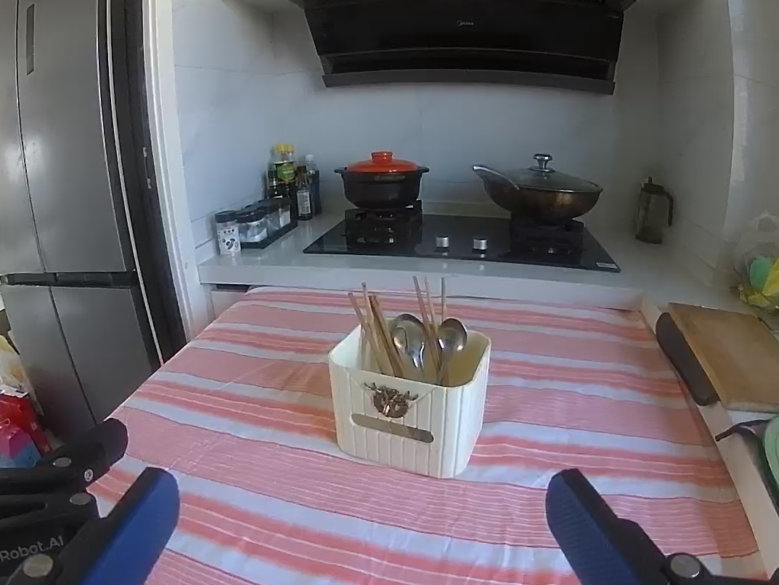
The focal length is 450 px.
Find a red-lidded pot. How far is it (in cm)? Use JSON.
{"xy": [382, 181], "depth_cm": 107.3}
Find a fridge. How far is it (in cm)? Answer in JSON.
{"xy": [39, 92], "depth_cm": 86.7}
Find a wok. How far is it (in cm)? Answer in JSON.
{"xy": [551, 197], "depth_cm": 92.3}
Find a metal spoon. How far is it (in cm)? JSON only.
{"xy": [450, 335], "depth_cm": 49.7}
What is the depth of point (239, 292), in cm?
105.4
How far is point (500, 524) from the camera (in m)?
0.41
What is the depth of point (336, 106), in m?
1.32
